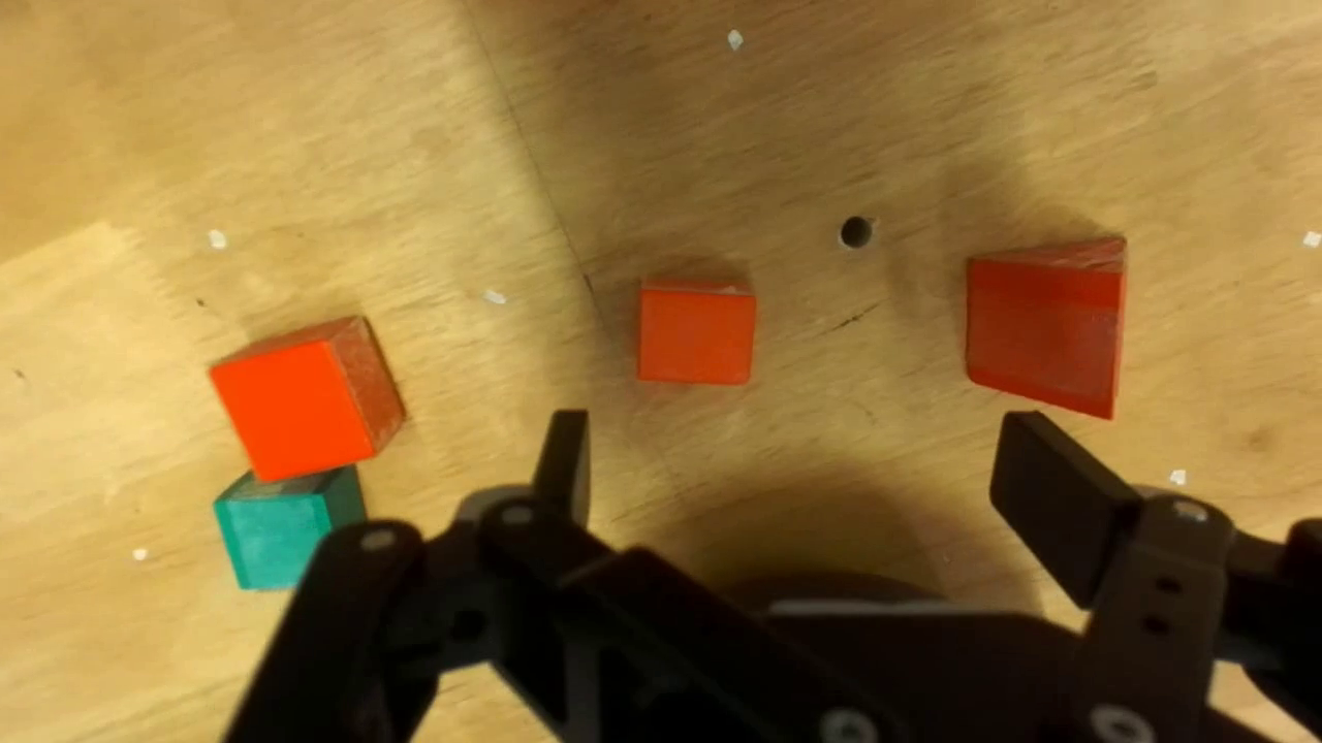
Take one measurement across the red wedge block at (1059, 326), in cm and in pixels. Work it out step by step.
Physical span: about 4.4 cm
Endpoints: (966, 324), (1123, 328)
Apparent span = sqrt((1123 - 966)^2 + (328 - 324)^2) = 157 px
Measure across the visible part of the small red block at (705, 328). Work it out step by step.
Physical span: about 3.3 cm
Endpoints: (637, 326), (754, 330)
Apparent span = sqrt((754 - 637)^2 + (330 - 326)^2) = 117 px
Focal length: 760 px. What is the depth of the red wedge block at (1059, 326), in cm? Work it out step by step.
Distance = focal length * physical span / apparent span = 760 * 4.4 / 157 = 21.3 cm
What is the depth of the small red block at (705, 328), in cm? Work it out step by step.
Distance = focal length * physical span / apparent span = 760 * 3.3 / 117 = 21.4 cm
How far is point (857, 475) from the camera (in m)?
0.250
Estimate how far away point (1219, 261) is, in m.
0.226
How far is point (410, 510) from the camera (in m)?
0.254
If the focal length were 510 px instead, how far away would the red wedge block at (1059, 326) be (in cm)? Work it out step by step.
Distance = focal length * physical span / apparent span = 510 * 4.4 / 157 = 14.3 cm
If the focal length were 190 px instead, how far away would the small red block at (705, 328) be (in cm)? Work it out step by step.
Distance = focal length * physical span / apparent span = 190 * 3.3 / 117 = 5.4 cm
